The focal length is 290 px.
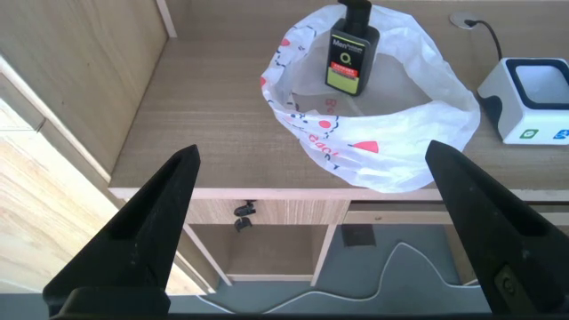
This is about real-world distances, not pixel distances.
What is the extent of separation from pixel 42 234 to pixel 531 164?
2.512 feet

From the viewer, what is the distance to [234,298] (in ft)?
3.10

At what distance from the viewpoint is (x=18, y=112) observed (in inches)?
10.32

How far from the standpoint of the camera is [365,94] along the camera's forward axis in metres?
0.47

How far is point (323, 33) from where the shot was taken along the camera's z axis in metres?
0.40

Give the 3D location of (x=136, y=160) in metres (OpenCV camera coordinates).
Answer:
(-0.204, -0.010, 0.396)

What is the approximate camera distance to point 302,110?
446 millimetres

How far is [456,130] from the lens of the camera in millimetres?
302

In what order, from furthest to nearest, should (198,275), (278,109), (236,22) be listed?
1. (198,275)
2. (236,22)
3. (278,109)

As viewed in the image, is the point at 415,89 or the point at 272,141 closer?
the point at 272,141

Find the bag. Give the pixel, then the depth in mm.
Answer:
(373, 143), 291 mm

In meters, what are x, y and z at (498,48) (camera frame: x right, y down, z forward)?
(0.365, -0.207, 0.511)

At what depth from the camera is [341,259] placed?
1035 mm

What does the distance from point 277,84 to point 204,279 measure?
2.166 ft

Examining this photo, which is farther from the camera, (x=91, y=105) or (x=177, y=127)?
(x=177, y=127)

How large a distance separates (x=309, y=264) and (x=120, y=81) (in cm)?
70.8

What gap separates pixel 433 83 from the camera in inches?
17.29

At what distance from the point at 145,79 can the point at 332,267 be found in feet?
2.71
